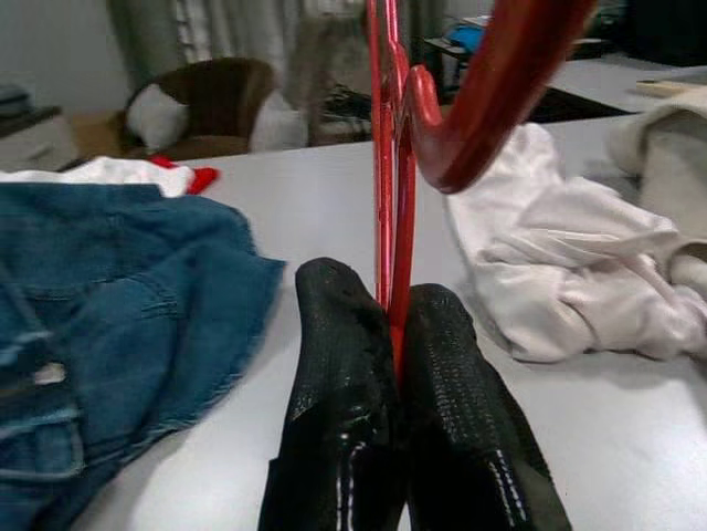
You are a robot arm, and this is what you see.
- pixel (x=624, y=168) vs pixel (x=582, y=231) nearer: Pixel (x=582, y=231)
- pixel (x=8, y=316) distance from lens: 220 mm
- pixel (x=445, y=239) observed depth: 410 mm
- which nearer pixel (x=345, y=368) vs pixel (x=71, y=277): Pixel (x=345, y=368)
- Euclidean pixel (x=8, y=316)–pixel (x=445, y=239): 324 mm
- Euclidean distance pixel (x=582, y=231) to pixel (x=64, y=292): 358 mm
